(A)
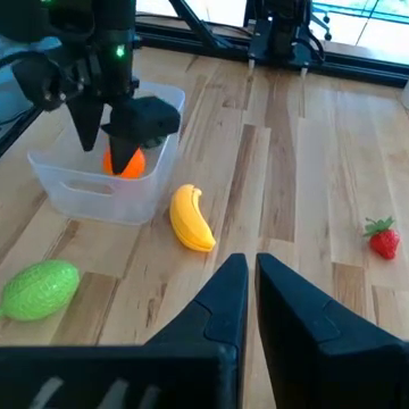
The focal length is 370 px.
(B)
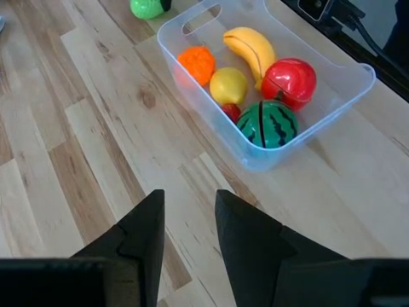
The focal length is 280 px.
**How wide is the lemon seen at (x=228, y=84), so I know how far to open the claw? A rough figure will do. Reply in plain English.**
Around 5cm across.

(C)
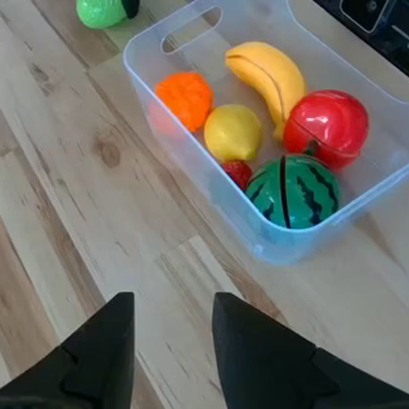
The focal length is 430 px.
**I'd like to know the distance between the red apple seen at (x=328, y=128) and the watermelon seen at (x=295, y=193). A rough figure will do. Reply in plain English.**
Somewhere around 6cm.

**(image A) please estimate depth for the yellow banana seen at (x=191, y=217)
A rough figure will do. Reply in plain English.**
42cm, roughly.

